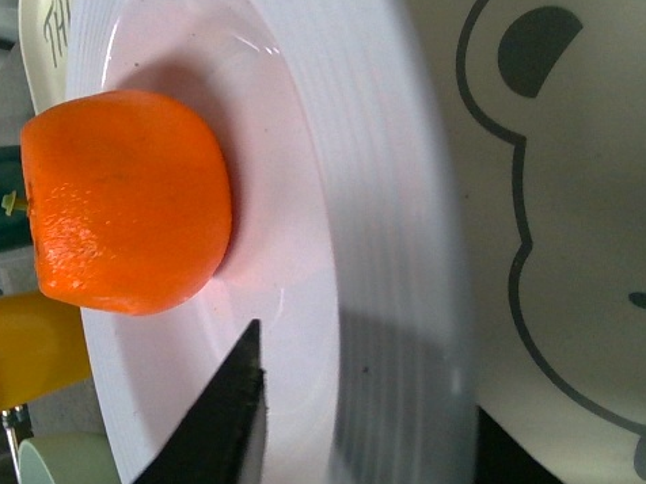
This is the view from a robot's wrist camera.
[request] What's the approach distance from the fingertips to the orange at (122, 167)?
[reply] approximately 61 mm
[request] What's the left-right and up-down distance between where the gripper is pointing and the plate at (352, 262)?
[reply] 5 mm right / 25 mm up
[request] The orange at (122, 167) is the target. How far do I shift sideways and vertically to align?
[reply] 47 mm left / 5 mm up
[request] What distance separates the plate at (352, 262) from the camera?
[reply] approximately 78 mm
